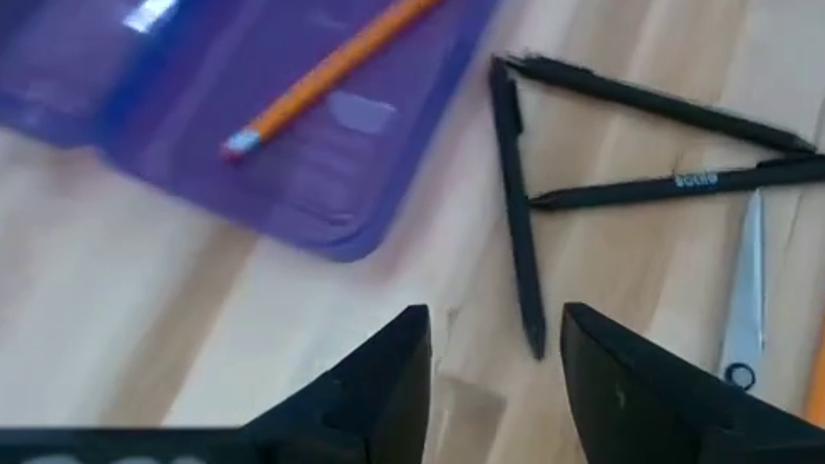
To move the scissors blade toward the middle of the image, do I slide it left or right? left
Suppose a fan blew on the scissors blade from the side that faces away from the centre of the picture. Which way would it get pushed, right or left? left
